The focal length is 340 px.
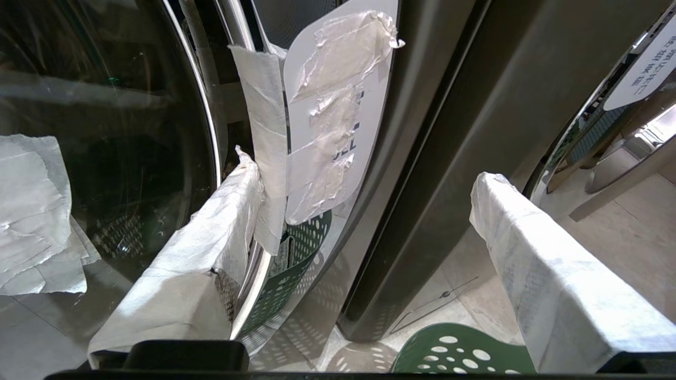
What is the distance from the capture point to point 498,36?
0.20 m

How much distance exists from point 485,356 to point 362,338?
0.29 m

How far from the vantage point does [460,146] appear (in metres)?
0.26

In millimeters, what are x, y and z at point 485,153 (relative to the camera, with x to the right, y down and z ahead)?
(120, -30, 273)

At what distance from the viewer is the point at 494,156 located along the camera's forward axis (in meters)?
0.28

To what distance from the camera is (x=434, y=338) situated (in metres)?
0.38

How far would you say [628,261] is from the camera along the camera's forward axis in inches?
34.78

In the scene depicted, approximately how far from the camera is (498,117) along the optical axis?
243mm

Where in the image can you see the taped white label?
[338, 110]

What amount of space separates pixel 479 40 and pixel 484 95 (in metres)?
0.04

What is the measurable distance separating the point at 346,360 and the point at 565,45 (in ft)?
1.91

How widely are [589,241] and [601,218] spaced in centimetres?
13.3

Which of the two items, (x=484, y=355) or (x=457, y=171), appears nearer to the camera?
(x=457, y=171)

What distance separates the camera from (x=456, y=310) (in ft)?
2.35

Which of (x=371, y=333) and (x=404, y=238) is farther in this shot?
(x=371, y=333)

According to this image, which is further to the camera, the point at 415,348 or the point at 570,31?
the point at 415,348

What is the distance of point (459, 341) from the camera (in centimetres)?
36.6

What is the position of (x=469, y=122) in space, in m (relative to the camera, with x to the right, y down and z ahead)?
(0.095, -0.049, 0.243)
